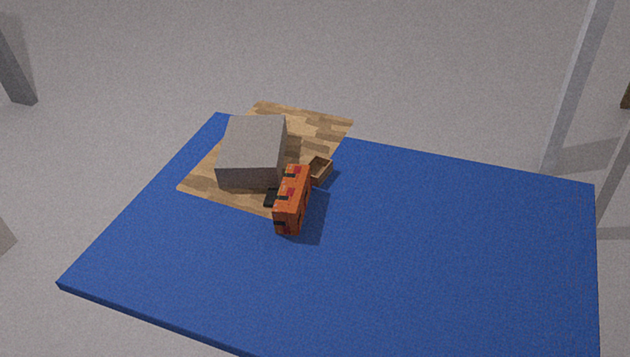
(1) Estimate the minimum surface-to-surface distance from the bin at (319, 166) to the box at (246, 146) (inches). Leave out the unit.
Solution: 1.9
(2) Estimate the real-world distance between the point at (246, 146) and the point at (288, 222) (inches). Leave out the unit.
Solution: 10.1
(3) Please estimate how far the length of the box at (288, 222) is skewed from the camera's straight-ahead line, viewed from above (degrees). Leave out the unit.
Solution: 14
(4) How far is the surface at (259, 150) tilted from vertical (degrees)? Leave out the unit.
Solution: 90
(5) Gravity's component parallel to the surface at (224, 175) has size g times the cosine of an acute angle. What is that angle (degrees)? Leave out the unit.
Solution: 0
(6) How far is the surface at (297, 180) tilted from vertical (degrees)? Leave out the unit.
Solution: 90
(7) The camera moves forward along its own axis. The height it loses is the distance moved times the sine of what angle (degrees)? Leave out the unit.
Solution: 42
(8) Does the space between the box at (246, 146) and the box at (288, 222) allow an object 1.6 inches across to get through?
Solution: No.
